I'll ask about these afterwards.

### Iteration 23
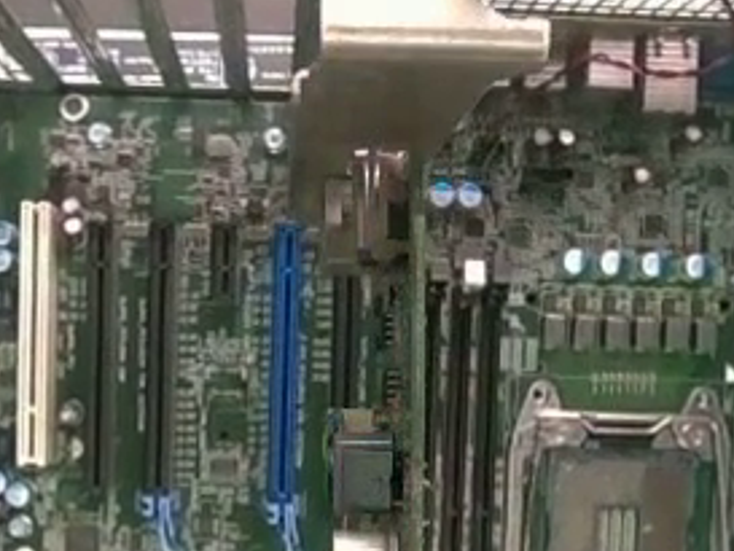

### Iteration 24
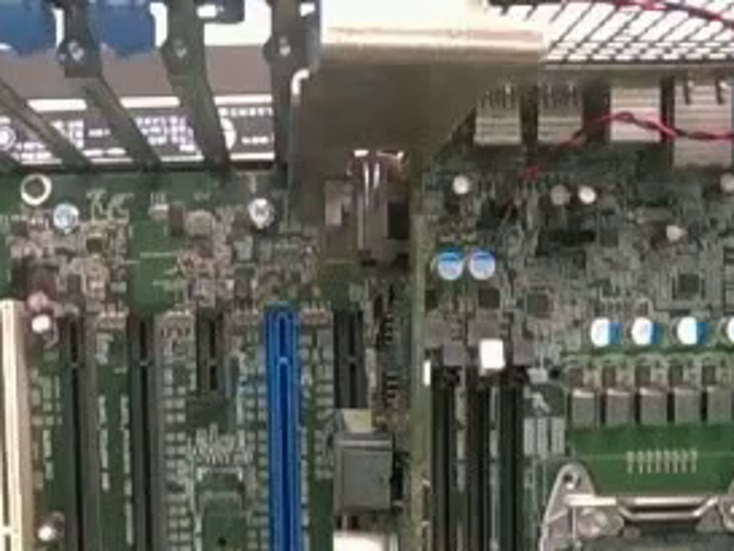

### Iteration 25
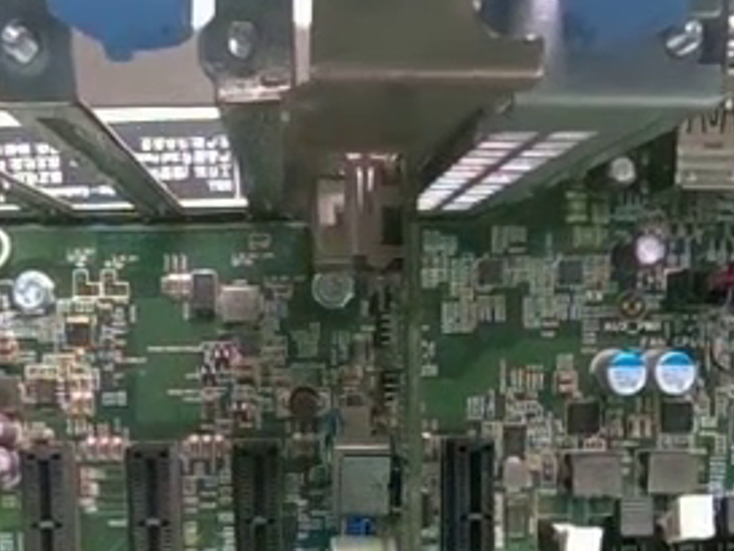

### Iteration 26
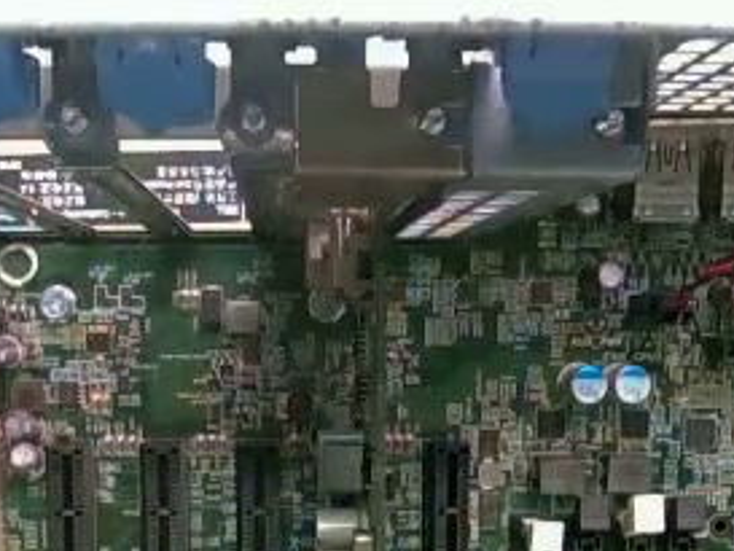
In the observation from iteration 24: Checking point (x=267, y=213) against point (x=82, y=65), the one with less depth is point (x=82, y=65).
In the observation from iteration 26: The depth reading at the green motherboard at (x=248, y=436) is 23 centimetres.
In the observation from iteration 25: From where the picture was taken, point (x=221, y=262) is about 21 centimetres away.
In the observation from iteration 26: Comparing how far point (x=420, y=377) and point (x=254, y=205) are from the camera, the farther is point (x=420, y=377).
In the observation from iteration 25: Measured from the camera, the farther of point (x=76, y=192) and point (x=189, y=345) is point (x=189, y=345).
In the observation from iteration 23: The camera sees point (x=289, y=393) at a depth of 35 centimetres.
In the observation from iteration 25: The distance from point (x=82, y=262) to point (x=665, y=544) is 13 centimetres.
